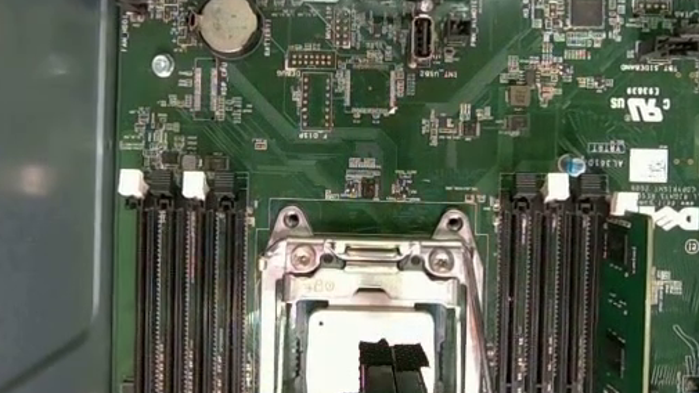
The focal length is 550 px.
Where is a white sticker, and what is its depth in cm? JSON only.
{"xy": [649, 165], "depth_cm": 18.7}
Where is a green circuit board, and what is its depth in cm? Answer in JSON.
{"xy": [345, 125], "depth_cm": 18.9}
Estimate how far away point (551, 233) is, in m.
0.184
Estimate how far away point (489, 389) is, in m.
0.186
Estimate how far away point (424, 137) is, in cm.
18.9
